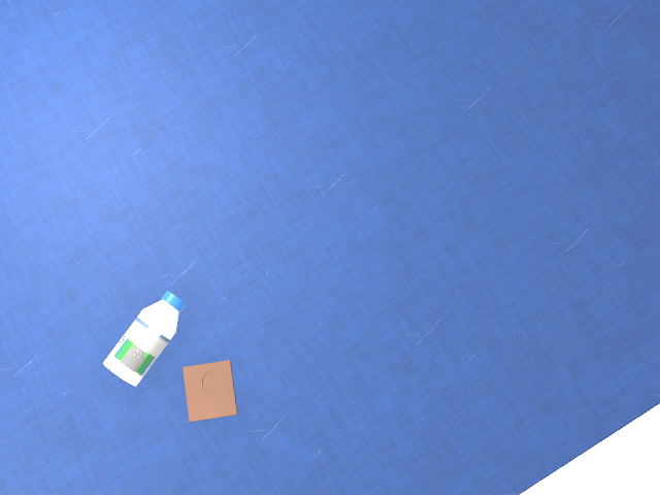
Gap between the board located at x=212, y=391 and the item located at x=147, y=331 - 3.3 cm
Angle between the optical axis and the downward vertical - 11 deg
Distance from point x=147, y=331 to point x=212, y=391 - 11.5 cm
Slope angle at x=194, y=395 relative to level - 0 deg
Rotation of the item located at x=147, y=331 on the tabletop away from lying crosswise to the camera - 55 deg
